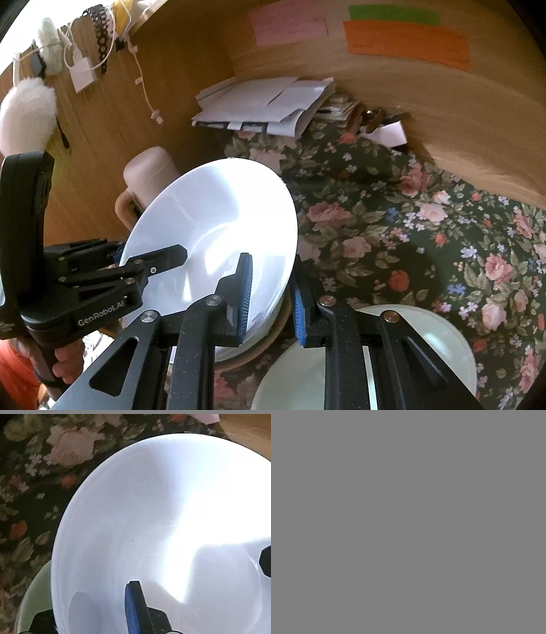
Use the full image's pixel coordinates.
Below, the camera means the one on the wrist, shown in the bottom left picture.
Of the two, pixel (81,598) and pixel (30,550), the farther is pixel (30,550).
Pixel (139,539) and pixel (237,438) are 39.4 cm apart.
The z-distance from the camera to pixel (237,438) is 43.6 cm.
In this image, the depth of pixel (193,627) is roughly 12.8 cm.
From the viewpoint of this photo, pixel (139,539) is 13.7 cm away.
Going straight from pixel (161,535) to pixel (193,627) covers 5.5 cm.
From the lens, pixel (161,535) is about 14.2 cm away.
